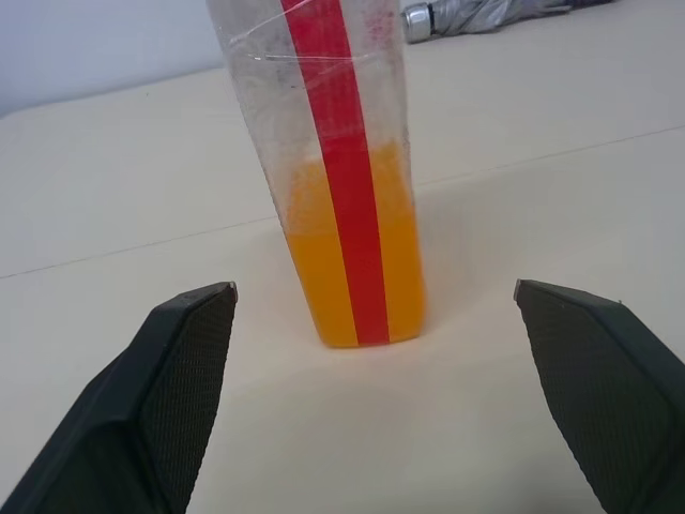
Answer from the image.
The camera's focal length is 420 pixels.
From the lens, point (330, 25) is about 10 centimeters away.
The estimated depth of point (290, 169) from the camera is 13 centimeters.
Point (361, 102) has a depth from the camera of 11 centimeters.
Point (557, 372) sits 9 centimeters from the camera.
